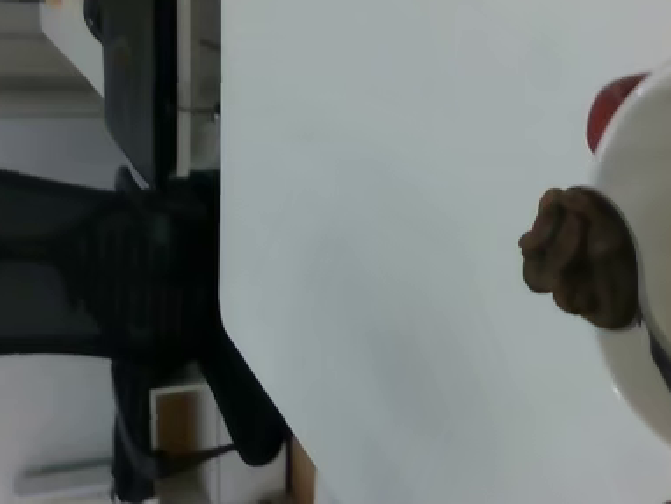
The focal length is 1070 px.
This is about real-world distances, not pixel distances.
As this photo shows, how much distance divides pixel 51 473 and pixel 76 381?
32.9cm

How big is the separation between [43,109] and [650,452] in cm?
266.6

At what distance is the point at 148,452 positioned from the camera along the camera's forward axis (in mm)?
2838

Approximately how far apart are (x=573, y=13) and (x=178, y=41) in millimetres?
918

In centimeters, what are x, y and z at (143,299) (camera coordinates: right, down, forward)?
(-40.9, 10.1, 227.8)

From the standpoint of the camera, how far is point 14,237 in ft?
7.244

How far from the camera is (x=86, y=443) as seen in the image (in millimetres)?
3369

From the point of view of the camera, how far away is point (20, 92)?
289.9 centimetres

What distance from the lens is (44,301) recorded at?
224.6 cm

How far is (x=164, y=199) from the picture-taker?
2233 millimetres

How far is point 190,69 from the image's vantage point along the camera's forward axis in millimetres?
1247

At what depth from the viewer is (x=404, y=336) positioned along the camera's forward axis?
1.765 feet

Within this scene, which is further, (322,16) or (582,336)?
(322,16)

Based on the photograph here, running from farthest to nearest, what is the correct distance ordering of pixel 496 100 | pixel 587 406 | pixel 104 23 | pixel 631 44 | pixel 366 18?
pixel 104 23 > pixel 366 18 > pixel 496 100 > pixel 587 406 > pixel 631 44

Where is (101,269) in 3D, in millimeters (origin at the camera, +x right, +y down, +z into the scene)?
(-491, 37, 2248)

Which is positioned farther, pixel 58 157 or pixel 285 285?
pixel 58 157

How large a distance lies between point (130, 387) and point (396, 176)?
233.1 cm

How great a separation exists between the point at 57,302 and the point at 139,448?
2.326 ft

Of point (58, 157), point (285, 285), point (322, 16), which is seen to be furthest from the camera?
point (58, 157)

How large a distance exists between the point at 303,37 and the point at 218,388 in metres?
1.861

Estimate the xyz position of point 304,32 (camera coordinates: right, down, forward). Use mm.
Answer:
(-18, -129, 632)

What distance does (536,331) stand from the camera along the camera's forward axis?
41.8 cm

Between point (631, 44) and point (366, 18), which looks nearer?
point (631, 44)
